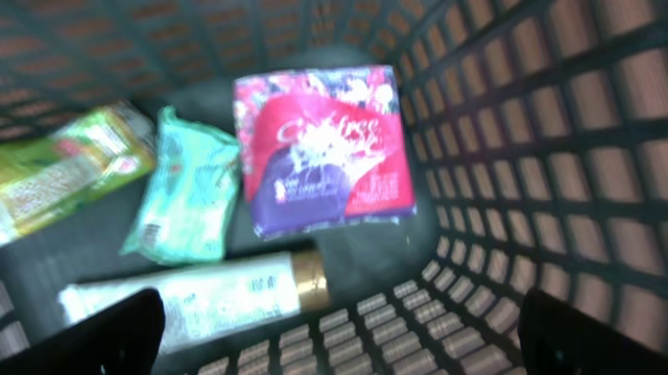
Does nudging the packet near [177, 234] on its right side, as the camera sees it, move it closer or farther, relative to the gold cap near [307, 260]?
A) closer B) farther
B) farther
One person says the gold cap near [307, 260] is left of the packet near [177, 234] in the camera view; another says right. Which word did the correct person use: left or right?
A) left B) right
B) right
